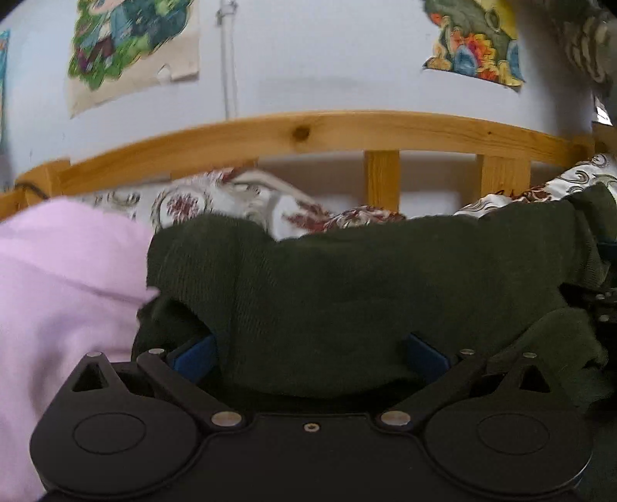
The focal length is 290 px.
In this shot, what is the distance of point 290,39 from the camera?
0.333 m

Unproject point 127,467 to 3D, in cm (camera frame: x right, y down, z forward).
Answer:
(-3.6, 3.9, 3.7)

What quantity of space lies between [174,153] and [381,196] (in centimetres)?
28.6

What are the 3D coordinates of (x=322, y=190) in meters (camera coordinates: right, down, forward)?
(0.014, -0.106, 0.397)

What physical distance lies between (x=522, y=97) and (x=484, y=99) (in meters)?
0.110

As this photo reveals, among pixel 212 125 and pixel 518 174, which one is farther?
pixel 518 174

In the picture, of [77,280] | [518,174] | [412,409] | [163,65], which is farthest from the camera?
[518,174]

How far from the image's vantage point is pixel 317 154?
37.0 centimetres

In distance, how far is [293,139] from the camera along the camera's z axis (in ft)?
1.113

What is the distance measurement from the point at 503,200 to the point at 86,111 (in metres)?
0.693

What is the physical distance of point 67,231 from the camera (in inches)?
6.78

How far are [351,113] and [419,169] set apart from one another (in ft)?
0.453

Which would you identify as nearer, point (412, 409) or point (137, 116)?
point (412, 409)

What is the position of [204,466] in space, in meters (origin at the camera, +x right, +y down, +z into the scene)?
(-0.021, 0.039, 0.043)

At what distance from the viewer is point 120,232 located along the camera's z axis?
0.211 meters

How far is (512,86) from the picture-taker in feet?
1.222

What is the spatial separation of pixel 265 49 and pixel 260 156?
0.183m

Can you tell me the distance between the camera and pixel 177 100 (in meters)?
0.353

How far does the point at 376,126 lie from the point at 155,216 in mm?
286

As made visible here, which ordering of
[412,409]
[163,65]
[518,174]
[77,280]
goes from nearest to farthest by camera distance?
1. [412,409]
2. [77,280]
3. [163,65]
4. [518,174]

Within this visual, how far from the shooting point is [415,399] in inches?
2.64

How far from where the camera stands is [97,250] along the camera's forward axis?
0.604 ft

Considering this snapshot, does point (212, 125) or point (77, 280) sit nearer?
point (77, 280)
